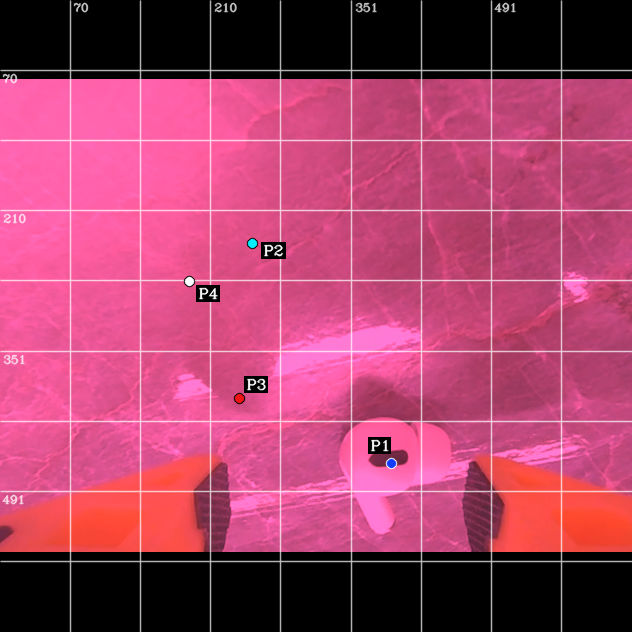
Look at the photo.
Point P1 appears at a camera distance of 0.093m.
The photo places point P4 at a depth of 0.090m.
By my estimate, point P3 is 0.103m from the camera.
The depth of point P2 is 0.085m.
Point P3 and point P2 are 0.036m apart.
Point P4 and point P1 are 0.052m apart.
